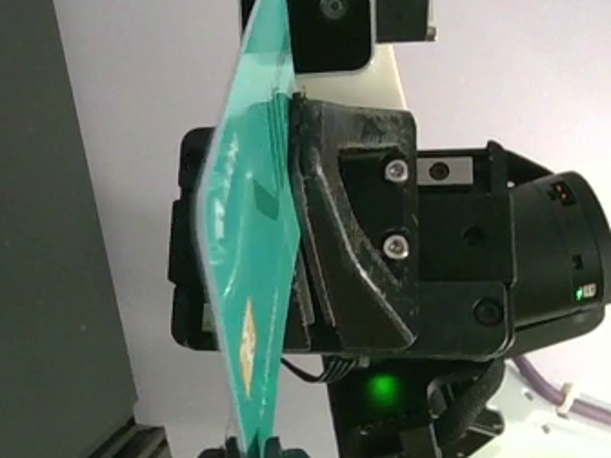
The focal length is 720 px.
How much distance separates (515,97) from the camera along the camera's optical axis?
0.777 meters

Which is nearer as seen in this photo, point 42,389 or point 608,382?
point 42,389

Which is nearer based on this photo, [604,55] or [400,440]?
[400,440]

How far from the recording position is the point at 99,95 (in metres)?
0.787

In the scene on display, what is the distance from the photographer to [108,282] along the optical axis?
71.4 centimetres

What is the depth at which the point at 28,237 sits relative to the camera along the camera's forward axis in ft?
1.759

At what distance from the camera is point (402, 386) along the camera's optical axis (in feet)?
0.973

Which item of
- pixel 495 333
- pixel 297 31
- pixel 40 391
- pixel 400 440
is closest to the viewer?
pixel 495 333

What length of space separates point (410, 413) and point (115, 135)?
580 mm

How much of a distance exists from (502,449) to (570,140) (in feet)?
1.637

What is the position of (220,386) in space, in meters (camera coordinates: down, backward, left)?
(0.173, -0.782, 0.094)

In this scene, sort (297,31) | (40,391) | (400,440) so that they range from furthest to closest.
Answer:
(40,391)
(400,440)
(297,31)

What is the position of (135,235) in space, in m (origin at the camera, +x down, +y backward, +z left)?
(0.007, -0.784, 0.189)

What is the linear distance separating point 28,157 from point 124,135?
22.3 cm

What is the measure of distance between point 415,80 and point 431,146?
0.073 m

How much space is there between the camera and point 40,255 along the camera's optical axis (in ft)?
1.818

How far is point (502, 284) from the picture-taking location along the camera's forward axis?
189 millimetres

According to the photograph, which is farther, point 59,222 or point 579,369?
point 579,369

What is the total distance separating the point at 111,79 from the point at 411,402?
0.604 m

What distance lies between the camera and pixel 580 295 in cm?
27.8

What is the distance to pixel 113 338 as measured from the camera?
690mm

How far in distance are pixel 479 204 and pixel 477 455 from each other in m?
0.195

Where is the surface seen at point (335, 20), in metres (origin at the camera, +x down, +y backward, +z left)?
(-0.064, -0.221, -0.009)
